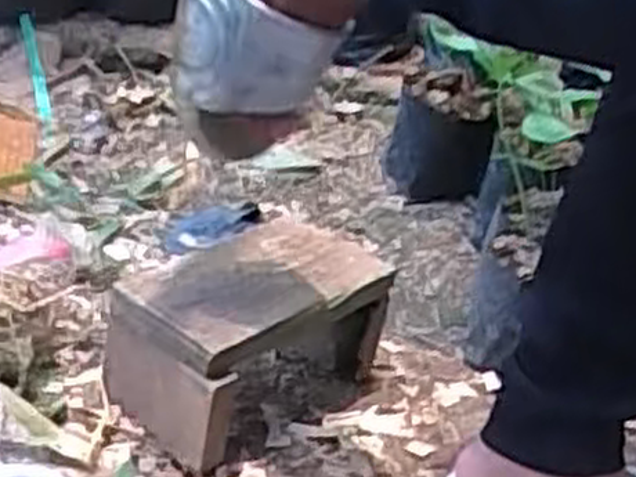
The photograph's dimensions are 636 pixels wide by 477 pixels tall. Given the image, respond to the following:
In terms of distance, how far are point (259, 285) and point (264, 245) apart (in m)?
0.067

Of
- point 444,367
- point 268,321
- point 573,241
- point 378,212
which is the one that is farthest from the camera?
point 378,212

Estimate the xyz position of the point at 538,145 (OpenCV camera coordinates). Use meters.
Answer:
(0.231, -0.096, 1.198)

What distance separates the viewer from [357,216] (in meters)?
1.350

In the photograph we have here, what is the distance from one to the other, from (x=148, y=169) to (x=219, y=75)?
0.590 meters

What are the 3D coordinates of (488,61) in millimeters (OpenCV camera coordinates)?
(197, -204, 1328)

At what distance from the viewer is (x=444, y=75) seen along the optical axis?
134.8 cm

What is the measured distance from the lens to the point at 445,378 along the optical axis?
106.8cm

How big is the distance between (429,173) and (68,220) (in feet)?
1.457

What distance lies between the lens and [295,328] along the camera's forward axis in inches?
35.57

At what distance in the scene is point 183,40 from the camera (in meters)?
0.792

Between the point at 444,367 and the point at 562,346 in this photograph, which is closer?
the point at 562,346

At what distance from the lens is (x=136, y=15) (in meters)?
1.636

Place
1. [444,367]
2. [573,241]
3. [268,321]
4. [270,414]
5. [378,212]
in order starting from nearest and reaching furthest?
[573,241], [268,321], [270,414], [444,367], [378,212]

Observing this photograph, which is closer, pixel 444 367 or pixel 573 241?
pixel 573 241

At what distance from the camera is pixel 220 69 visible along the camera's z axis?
2.592 feet

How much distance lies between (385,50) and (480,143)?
0.245m

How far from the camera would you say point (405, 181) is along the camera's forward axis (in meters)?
1.409

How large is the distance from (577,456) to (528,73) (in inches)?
19.43

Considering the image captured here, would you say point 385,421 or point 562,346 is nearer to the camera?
point 562,346

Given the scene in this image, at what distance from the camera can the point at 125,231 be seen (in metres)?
1.244

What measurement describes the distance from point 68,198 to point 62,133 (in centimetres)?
15.5

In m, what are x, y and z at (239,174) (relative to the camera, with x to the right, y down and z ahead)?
(-0.097, -0.078, 1.377)
